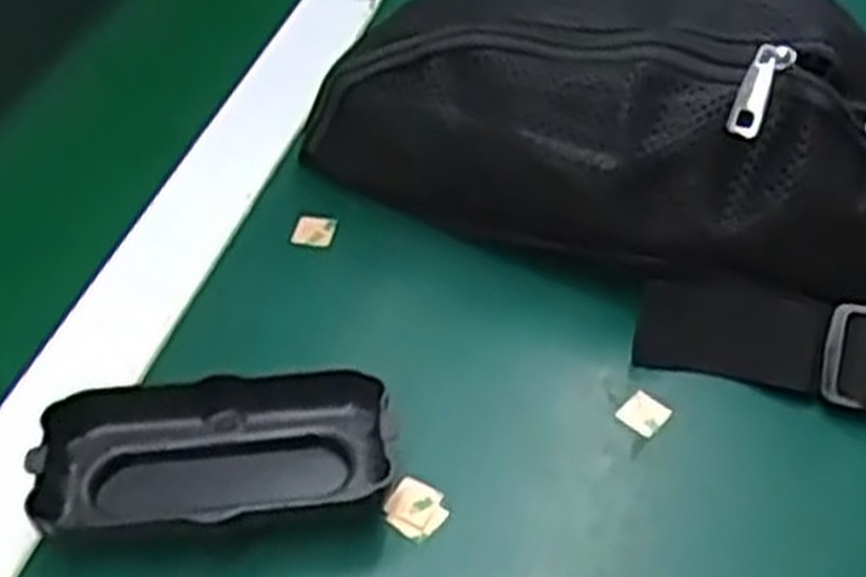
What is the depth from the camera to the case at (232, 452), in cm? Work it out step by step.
Edges: (26, 468), (386, 437)
True size across the line of sight ≈ 12.1 cm
Apparent size = √((386 − 26)² + (468 − 437)²) = 361 px
Focal length ≈ 1110 px
Distance from the camera = focal length × true size ÷ apparent size = 1110 × 12.1 ÷ 361 = 37.2 cm
